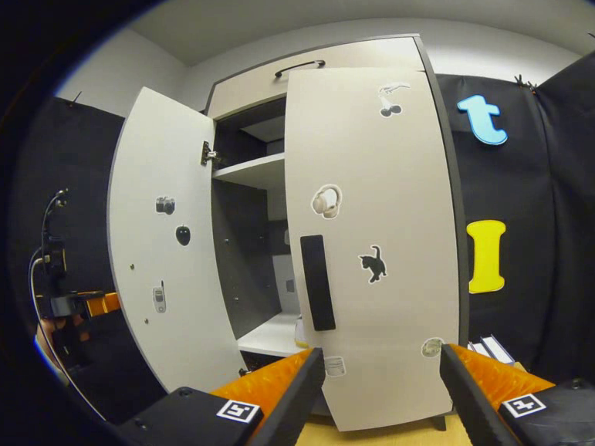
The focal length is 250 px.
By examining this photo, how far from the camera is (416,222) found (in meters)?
0.340

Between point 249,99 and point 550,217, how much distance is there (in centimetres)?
116.2

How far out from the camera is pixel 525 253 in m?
0.649

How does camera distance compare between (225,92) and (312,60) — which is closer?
(312,60)

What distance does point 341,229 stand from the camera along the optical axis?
0.360 m

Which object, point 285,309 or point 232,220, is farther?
point 285,309

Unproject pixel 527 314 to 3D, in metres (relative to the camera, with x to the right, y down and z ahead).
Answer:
(0.925, 0.440, 0.622)

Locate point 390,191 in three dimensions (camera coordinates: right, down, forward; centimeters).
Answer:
(13.8, -5.5, 35.0)

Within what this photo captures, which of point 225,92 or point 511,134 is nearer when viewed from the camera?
point 225,92

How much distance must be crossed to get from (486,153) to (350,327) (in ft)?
2.968

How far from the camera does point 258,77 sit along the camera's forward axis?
0.480m

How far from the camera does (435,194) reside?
33.5 cm

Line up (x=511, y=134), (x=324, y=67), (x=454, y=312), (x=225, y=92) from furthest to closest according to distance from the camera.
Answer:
(x=511, y=134) > (x=225, y=92) > (x=324, y=67) > (x=454, y=312)

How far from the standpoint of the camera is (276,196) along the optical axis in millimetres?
792

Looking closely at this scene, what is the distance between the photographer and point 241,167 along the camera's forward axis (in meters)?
0.527

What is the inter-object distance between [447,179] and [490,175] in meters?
0.639

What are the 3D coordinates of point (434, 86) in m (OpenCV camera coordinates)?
(0.228, -0.302, 0.346)

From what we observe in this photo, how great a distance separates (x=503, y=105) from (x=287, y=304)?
130.1 cm

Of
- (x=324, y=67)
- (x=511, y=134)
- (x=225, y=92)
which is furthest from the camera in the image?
(x=511, y=134)

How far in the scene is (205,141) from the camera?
0.498m

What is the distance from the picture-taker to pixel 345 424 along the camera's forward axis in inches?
13.37

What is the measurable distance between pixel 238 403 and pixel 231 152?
617 mm

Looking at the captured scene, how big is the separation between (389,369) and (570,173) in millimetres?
1033
